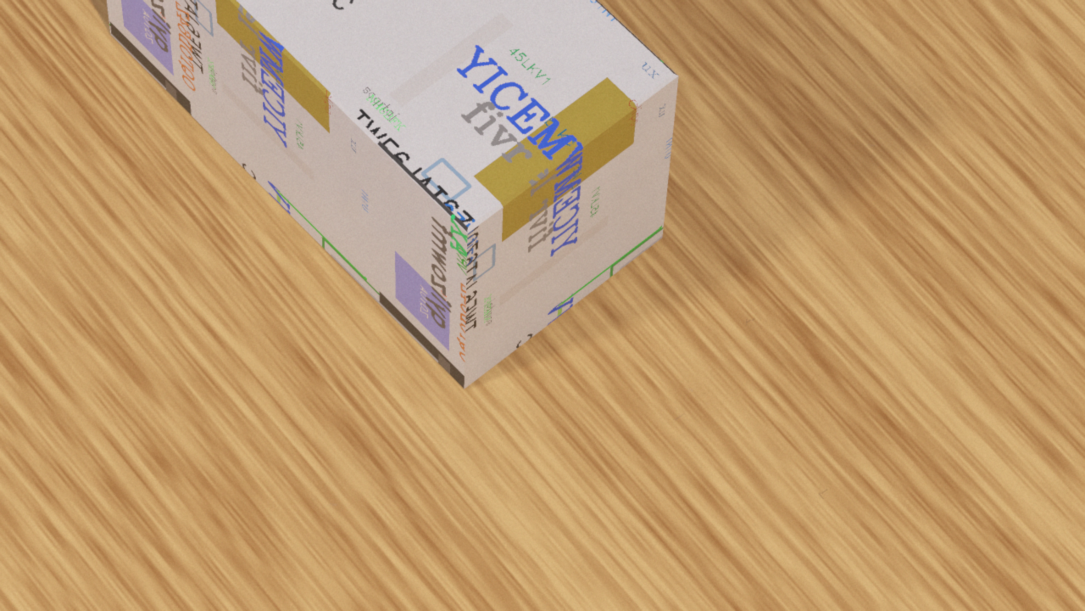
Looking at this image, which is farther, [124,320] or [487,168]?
[124,320]

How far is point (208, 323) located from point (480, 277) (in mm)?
79

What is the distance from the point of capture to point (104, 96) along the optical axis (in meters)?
0.969

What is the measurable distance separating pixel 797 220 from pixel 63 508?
0.185 meters

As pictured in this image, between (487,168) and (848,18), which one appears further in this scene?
(848,18)

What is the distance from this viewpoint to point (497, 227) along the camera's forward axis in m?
0.881

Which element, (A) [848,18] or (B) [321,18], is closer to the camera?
(B) [321,18]

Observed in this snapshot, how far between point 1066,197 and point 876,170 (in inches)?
1.79

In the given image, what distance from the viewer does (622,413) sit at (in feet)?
3.051

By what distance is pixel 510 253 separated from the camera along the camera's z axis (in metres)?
0.896

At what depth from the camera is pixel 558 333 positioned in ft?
3.084

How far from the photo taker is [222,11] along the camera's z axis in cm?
90.8

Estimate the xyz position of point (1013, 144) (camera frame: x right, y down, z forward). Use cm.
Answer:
(11.2, -3.8, 96.9)

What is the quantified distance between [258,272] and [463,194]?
0.087m

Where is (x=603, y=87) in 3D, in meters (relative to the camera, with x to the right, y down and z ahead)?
(0.013, -0.048, 0.891)

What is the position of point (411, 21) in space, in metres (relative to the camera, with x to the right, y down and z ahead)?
(-0.029, -0.063, 0.898)

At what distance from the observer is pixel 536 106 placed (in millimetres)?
888

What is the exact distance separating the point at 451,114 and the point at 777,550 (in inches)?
4.88

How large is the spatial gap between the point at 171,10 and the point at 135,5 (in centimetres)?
2.0

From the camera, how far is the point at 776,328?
3.091 ft

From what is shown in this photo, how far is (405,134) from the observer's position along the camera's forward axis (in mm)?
883
